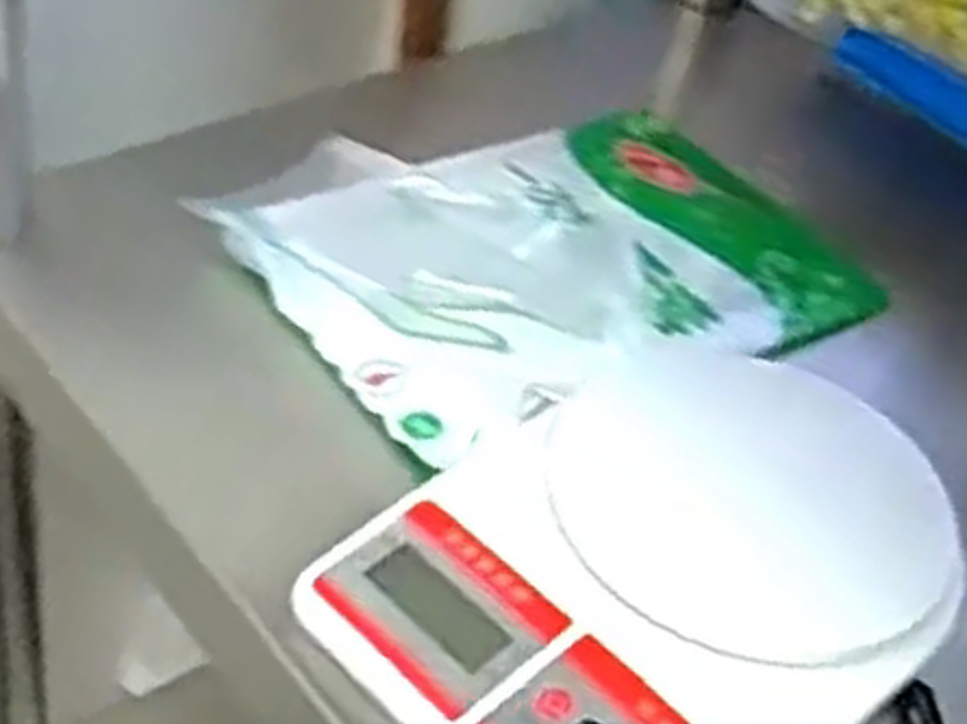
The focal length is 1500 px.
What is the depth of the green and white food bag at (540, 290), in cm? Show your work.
Opposite edges: (191, 202), (885, 304)
Actual size: about 29.6 cm
Size in pixels = sqrt((885 - 191)^2 + (304 - 202)^2) = 701 px
Depth = focal length * actual size / size in pixels = 1500 * 29.6 / 701 = 63.3 cm
